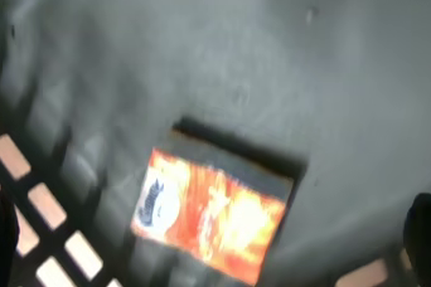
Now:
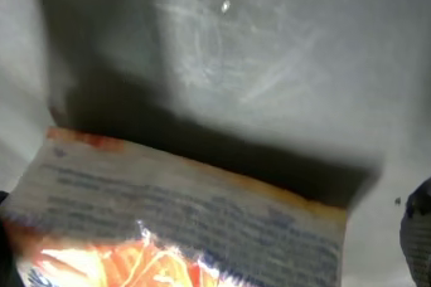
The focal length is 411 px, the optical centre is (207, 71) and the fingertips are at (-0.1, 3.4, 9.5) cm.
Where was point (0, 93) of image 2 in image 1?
[141, 122]
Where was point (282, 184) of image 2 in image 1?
[266, 165]
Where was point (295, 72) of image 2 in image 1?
[274, 111]
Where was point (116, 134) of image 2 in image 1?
[198, 136]
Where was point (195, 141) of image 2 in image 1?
[231, 144]
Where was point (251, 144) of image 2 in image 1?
[254, 149]
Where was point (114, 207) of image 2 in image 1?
[198, 155]
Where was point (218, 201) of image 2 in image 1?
[240, 164]
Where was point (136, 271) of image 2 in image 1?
[201, 185]
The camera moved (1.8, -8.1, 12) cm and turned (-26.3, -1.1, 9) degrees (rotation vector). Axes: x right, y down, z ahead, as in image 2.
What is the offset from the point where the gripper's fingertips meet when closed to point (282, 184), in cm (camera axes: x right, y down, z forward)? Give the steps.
In image 1: (266, 165)
Lens distortion: small
With the camera's turn undone = (266, 165) rotated by (26.3, 1.1, -9) degrees = (274, -38)
Parallax in y = -38 - 184 = -222 px
Pixels from centre = -38 - 71 = -109 px
Depth = (focal length * move down - pixels from centre * move ahead) / parallax = (411 * (-8.1) - (-109) * 12) / (-222) = (-3329.1 - (-1308)) / (-222) = -2021.1 / (-222) = 9.1 cm
Right of the camera = (x - centre x) * depth / focal length = (282 - 207) * 9.1 / 411 = 1.7 cm
Down from the camera = (y - centre y) * depth / focal length = (184 - 71) * 9.1 / 411 = 2.5 cm
From the fingertips = (right, down, depth) - fingertips = (1.7, 2.5, 9.1) - (-0.1, 3.4, 9.5) = (1.8, -0.9, -0.4) cm
Between the fingers? yes
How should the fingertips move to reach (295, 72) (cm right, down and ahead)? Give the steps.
In image 1: (274, 111)
Lens distortion: small
With the camera's turn undone = (274, 111) rotated by (26.3, 1.1, -9) degrees = (277, -97)
Parallax in y = -97 - 72 = -169 px
Pixels from centre = -97 - 71 = -168 px
Depth = (focal length * move down - pixels from centre * move ahead) / parallax = (411 * (-8.1) - (-168) * 12) / (-169) = (-3329.1 - (-2016)) / (-169) = -1313.1 / (-169) = 7.8 cm
Right of the camera = (x - centre x) * depth / focal length = (295 - 207) * 7.8 / 411 = 1.7 cm
Down from the camera = (y - centre y) * depth / focal length = (72 - 71) * 7.8 / 411 = 0.0 cm
From the fingertips = (right, down, depth) - fingertips = (1.7, 0.0, 7.8) - (-0.1, 3.4, 9.5) = (1.8, -3.4, -1.7) cm
Between the fingers? no
